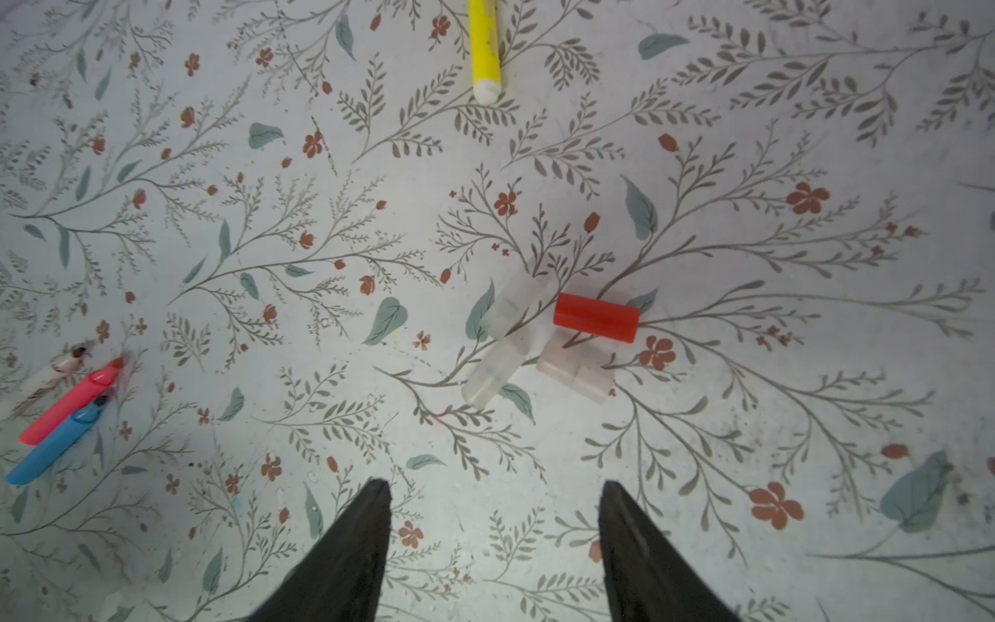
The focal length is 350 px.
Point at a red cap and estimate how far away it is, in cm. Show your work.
Location: (592, 316)
Opposite edges: (555, 307), (638, 327)
Size in the image = √((638 - 555)² + (327 - 307)²) = 85 px
Physical size ≈ 3.8 cm
Depth = focal length · physical size / size in the image = 350 · 3.8 / 85 = 15.6 cm
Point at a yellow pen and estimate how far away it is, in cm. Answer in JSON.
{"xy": [488, 31], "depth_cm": 19.0}
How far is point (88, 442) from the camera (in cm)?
27.9
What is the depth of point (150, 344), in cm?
26.6
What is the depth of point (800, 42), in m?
0.159
